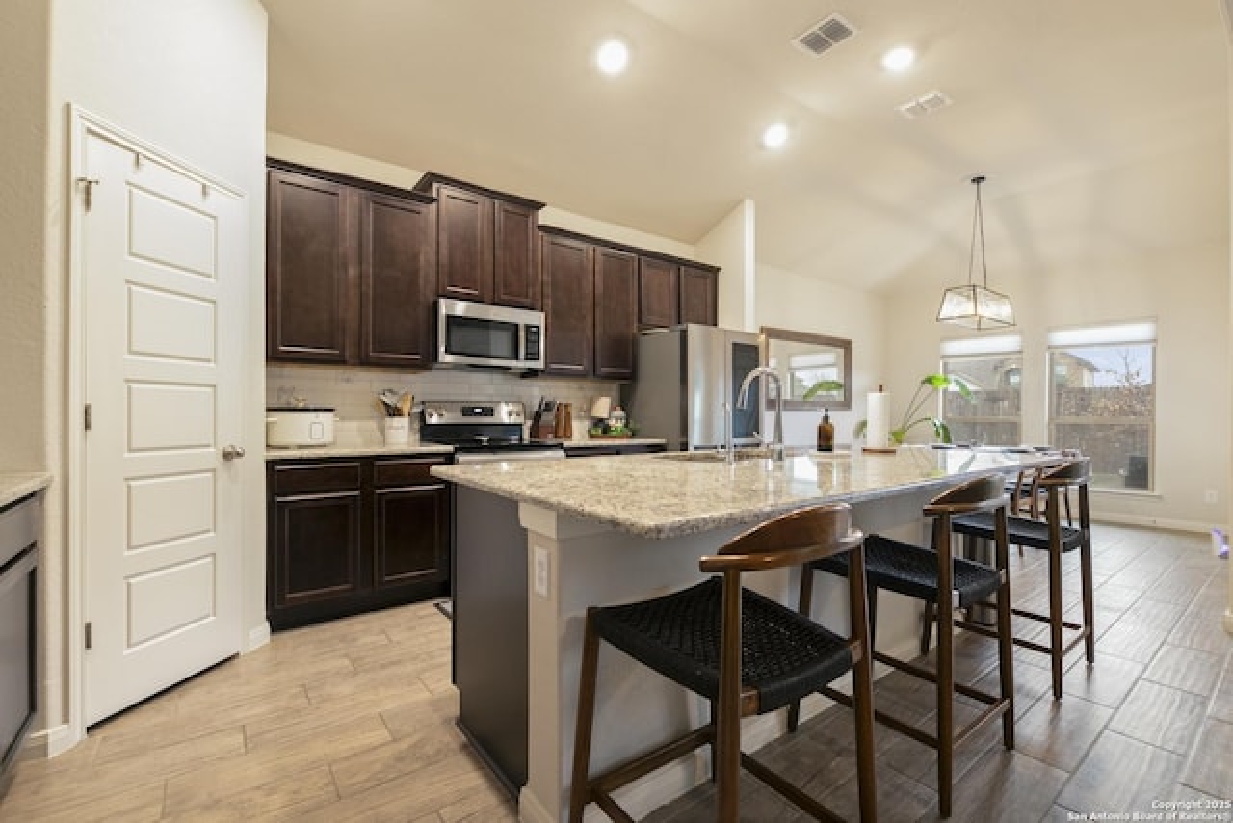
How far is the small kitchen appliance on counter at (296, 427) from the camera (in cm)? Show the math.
Edges: (266, 427), (335, 427)
Actual size ≈ 37.0 cm
Size in pixels = 335 − 266 = 69 px
Focal length ≈ 550 px
Depth = focal length × actual size ÷ size in pixels = 550 × 37.0 ÷ 69 = 294.9 cm
